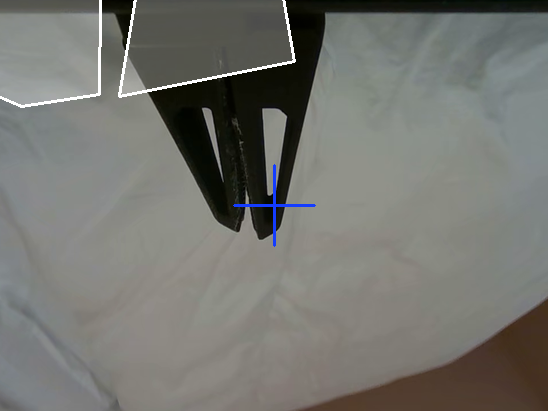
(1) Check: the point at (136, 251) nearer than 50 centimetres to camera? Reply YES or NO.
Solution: YES
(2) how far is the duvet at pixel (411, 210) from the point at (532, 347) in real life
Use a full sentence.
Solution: The 3D distance between the point at (532, 347) and the duvet at pixel (411, 210) comes to 250 centimetres.
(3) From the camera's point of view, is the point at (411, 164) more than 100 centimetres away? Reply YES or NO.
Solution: NO
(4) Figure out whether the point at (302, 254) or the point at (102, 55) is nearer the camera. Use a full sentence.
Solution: Between the point at (302, 254) and the point at (102, 55), the nearer to the camera turns out to be the point at (102, 55).
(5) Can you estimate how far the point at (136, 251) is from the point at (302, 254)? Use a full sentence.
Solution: The point at (302, 254) and the point at (136, 251) sit about 27 centimetres from each other.
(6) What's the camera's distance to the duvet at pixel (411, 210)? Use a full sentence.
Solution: Relative to the camera, the duvet at pixel (411, 210) sits at a depth of 59 centimetres.
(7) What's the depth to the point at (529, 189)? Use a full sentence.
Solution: In camera coordinates, the point at (529, 189) has a depth of 66 centimetres.
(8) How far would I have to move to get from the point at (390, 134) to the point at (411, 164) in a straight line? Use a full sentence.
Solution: The distance separating the point at (390, 134) and the point at (411, 164) is roughly 7 centimetres.
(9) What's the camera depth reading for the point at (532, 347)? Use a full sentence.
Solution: Along the camera's viewing axis, the point at (532, 347) is 241 centimetres out.
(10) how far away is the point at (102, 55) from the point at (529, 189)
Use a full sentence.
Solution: The segment joining the point at (529, 189) and the point at (102, 55) has a length of 70 centimetres.
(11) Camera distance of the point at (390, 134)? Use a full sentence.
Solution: From the viewpoint of this photo, the point at (390, 134) is 46 centimetres away.
